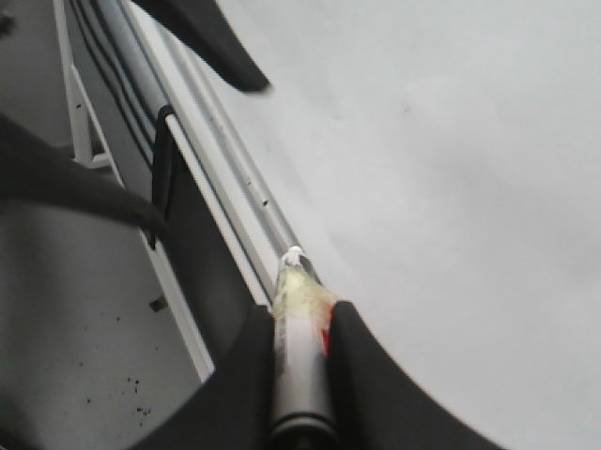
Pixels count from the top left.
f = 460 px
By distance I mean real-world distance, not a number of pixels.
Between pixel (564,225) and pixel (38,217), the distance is 48.3 inches.
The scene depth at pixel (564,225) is 5.6 inches.
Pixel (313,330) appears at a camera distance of 4.3 inches.
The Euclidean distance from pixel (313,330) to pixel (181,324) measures 22.9 inches.
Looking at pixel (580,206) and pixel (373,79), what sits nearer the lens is pixel (580,206).
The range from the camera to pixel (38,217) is 44.5 inches.
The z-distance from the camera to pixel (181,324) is 25.6 inches.
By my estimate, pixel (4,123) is 4.6 inches from the camera.
